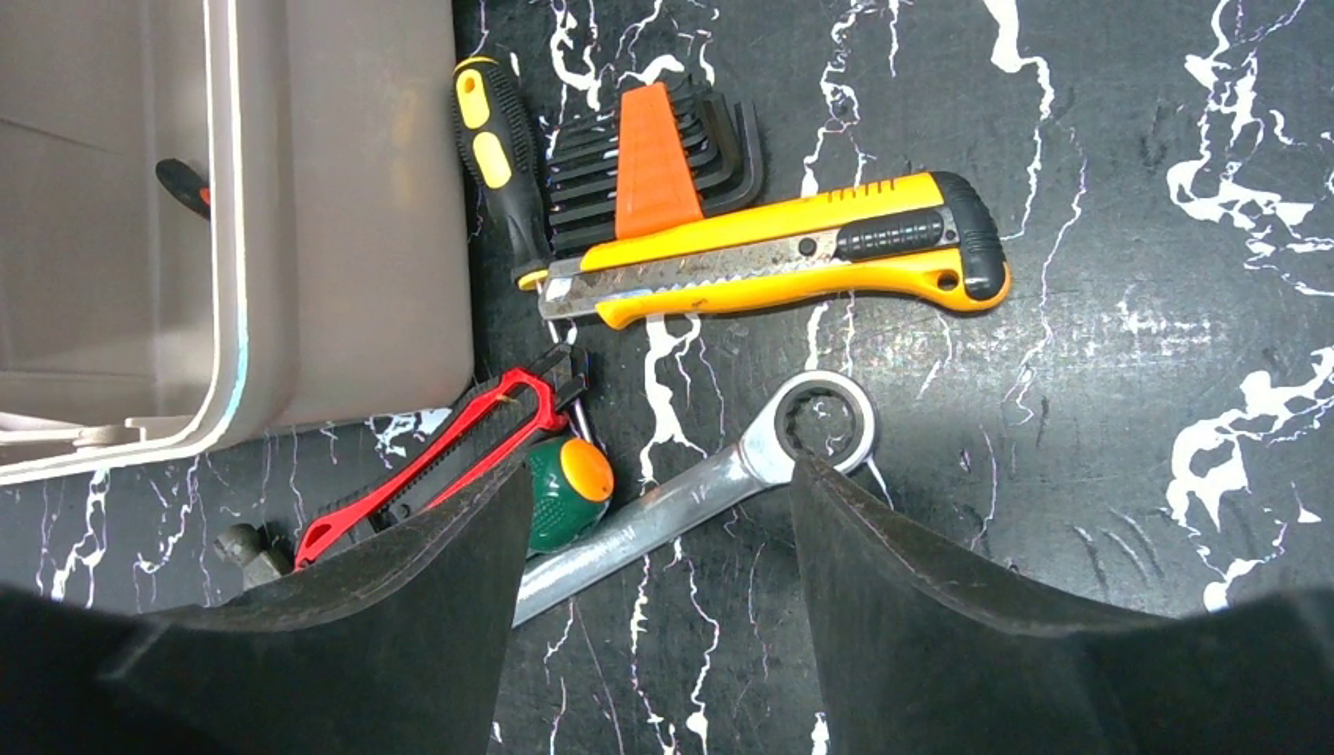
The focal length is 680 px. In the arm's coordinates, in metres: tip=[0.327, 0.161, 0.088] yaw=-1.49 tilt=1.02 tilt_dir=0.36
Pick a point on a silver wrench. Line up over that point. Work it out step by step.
Silver wrench: at (708, 488)
Spot straight below the gripper: (744, 463)
Offset right in the image ≈ -0.013 m
Offset up in the image ≈ -0.008 m
Image right, in the arm's axes = (cos(yaw), sin(yaw)) = (cos(-1.49), sin(-1.49)) = (0.081, -0.997)
Image up, in the arm's axes = (-sin(yaw), cos(yaw)) = (0.997, 0.081)
Move = offset right * image right + offset up * image up = -0.013 * (0.081, -0.997) + (-0.008) * (0.997, 0.081) = (-0.009, 0.012) m
New position = tip + move = (0.327, 0.161) + (-0.009, 0.012) = (0.318, 0.173) m
Length of the move = sqrt((-0.009)^2 + 0.012^2) = 0.015 m
Lined up to begin with (within 0.02 m)? 0.015 < 0.02, so yes
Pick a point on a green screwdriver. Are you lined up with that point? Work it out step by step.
Green screwdriver: at (567, 488)
Spot straight below the gripper: (744, 463)
Offset right in the image ≈ -0.051 m
Offset up in the image ≈ -0.008 m
Image right, in the arm's axes = (cos(yaw), sin(yaw)) = (cos(-1.49), sin(-1.49)) = (0.081, -0.997)
Image up, in the arm's axes = (-sin(yaw), cos(yaw)) = (0.997, 0.081)
Move = offset right * image right + offset up * image up = -0.051 * (0.081, -0.997) + (-0.008) * (0.997, 0.081) = (-0.012, 0.050) m
New position = tip + move = (0.327, 0.161) + (-0.012, 0.050) = (0.315, 0.211) m
Length of the move = sqrt((-0.012)^2 + 0.050^2) = 0.051 m
Lined up (within 0.02 m)? 0.051 >= 0.02, so no
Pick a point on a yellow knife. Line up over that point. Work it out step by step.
Yellow knife: at (787, 252)
Spot straight below the gripper: (744, 463)
Offset right in the image ≈ 0.016 m
Offset up in the image ≈ 0.062 m
Image right, in the arm's axes = (cos(yaw), sin(yaw)) = (cos(-1.49), sin(-1.49)) = (0.081, -0.997)
Image up, in the arm's axes = (-sin(yaw), cos(yaw)) = (0.997, 0.081)
Move = offset right * image right + offset up * image up = 0.016 * (0.081, -0.997) + 0.062 * (0.997, 0.081) = (0.063, -0.011) m
New position = tip + move = (0.327, 0.161) + (0.063, -0.011) = (0.390, 0.150) m
Length of the move = sqrt(0.063^2 + (-0.011)^2) = 0.064 m
Lined up to begin with (within 0.02 m)? 0.064 >= 0.02, so no
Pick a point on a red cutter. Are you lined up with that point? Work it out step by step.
Red cutter: at (441, 456)
Spot straight below the gripper: (744, 463)
Offset right in the image ≈ -0.112 m
Offset up in the image ≈ 0.002 m
Image right, in the arm's axes = (cos(yaw), sin(yaw)) = (cos(-1.49), sin(-1.49)) = (0.081, -0.997)
Image up, in the arm's axes = (-sin(yaw), cos(yaw)) = (0.997, 0.081)
Move = offset right * image right + offset up * image up = -0.112 * (0.081, -0.997) + 0.002 * (0.997, 0.081) = (-0.007, 0.112) m
New position = tip + move = (0.327, 0.161) + (-0.007, 0.112) = (0.320, 0.273) m
Length of the move = sqrt((-0.007)^2 + 0.112^2) = 0.112 m
Lined up (within 0.02 m)? 0.112 >= 0.02, so no
